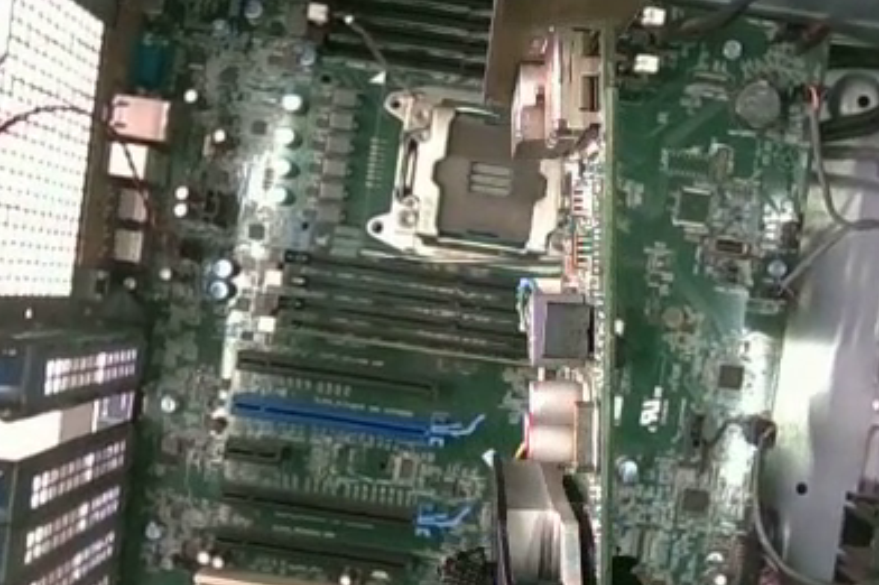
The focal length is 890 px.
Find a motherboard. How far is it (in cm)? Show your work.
Location: (395, 301)
Edge pixels: (132, 287), (773, 365)
Size in pixels = √((773 - 132)² + (365 - 287)²) = 646 px
True size ≈ 29.3 cm
Distance = focal length · true size / size in pixels = 890 · 29.3 / 646 = 40.4 cm
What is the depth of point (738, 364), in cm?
40.4
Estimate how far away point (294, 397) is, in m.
0.40
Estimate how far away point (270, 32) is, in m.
0.39
